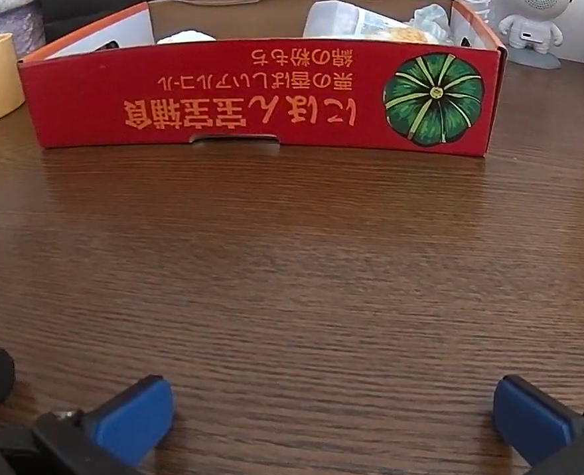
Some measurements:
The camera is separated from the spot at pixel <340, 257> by 8.6 in.
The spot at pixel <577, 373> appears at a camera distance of 6.1 in.
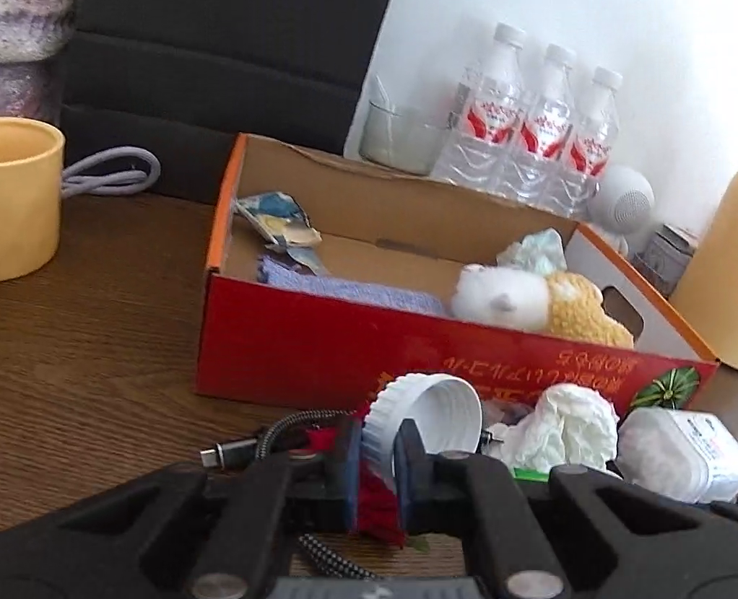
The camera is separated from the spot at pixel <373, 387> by 10.5 in.
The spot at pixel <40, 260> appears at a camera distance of 11.6 in.
